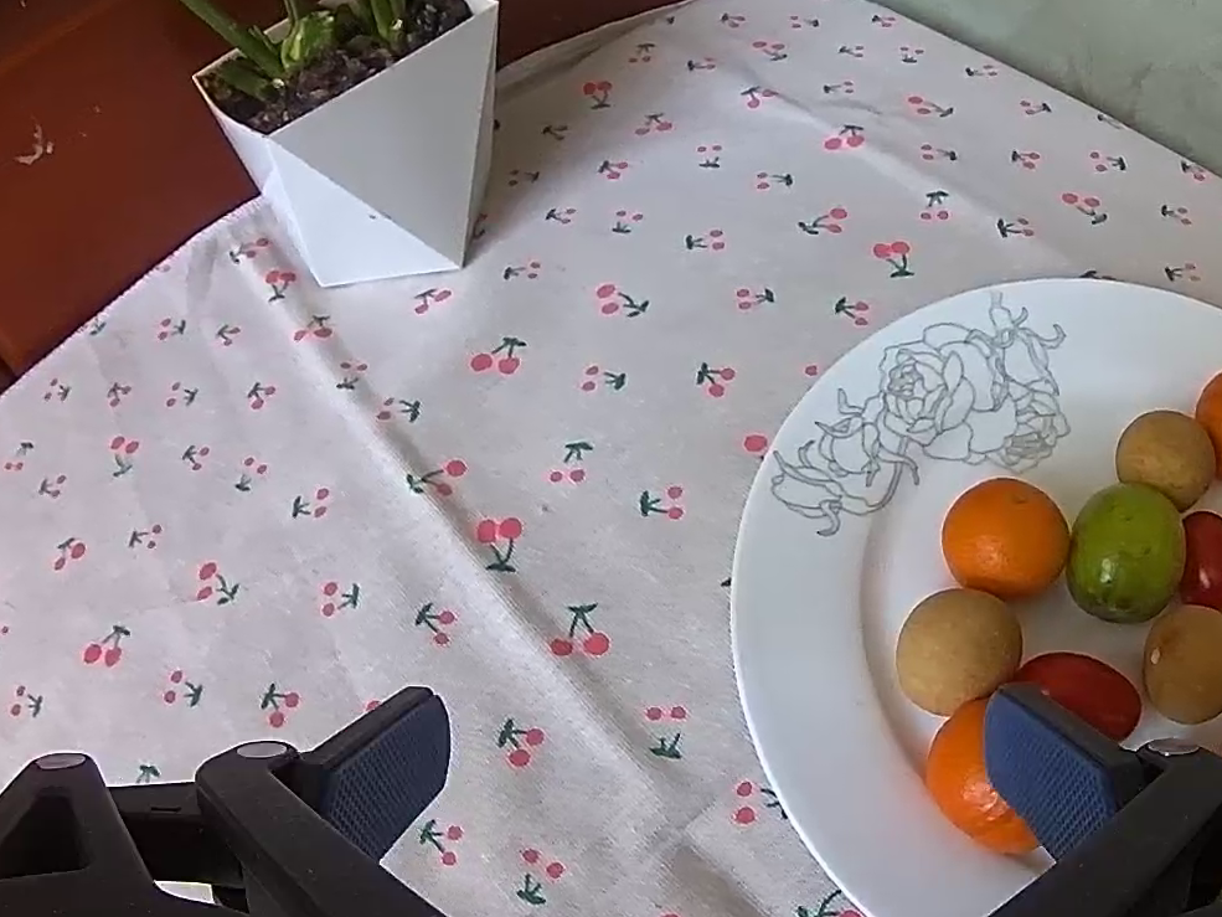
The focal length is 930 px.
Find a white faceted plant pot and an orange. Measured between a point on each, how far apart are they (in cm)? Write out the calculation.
White faceted plant pot: pixel (376, 180), depth ≈ 26.3 cm
Orange: pixel (1003, 539), depth ≈ 20.3 cm
Difference in the image plane ≈ 20.0 cm
Depth difference = 26.3 - 20.3 = 6.0 cm
Straight-line distance = sqrt(difference in the image plane^2 + depth difference^2) = sqrt(20.0^2 + 6.0^2) = 20.9 cm
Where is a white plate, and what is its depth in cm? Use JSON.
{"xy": [1024, 382], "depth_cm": 25.1}
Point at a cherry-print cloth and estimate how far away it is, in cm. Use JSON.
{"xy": [266, 499], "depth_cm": 25.7}
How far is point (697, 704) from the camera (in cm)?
21.6
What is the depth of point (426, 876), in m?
0.194
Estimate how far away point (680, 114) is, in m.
0.352
